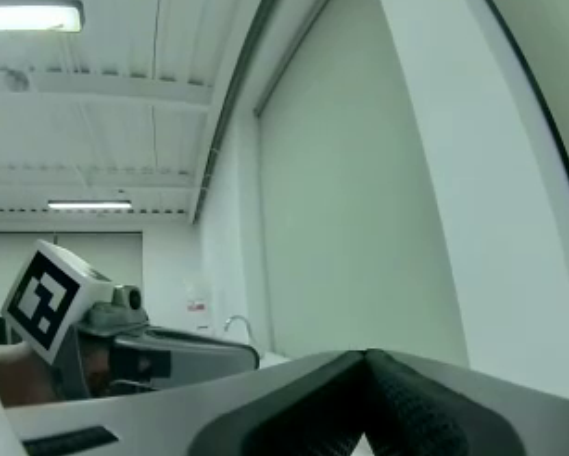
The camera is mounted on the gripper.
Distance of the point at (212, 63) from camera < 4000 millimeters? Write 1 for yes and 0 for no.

1

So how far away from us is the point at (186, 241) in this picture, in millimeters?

5977 millimeters.

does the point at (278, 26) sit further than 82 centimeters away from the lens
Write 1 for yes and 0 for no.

1

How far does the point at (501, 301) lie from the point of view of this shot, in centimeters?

36.0 centimeters.

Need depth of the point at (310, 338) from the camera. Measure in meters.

1.441 meters.

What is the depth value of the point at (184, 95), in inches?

96.6 inches.

